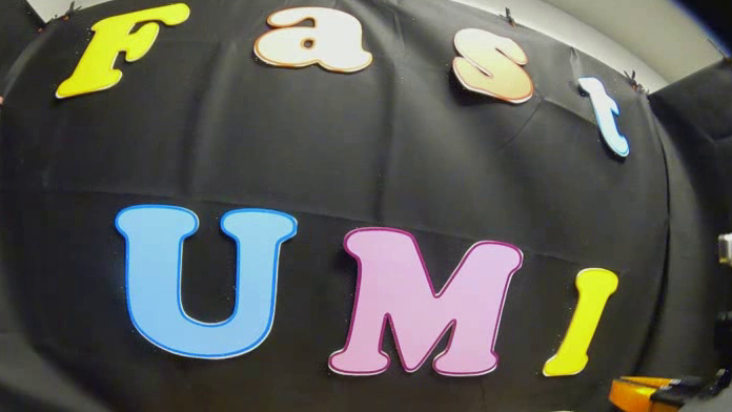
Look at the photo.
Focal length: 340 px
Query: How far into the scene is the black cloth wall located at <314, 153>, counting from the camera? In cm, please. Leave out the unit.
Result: 58.4
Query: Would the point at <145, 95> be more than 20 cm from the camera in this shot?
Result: yes
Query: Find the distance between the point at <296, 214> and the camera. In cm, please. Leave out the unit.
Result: 55.5
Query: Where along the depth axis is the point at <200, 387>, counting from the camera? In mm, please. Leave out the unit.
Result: 505
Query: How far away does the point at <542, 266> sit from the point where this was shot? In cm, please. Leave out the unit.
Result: 64.6
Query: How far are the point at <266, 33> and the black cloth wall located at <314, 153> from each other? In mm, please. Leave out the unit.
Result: 355
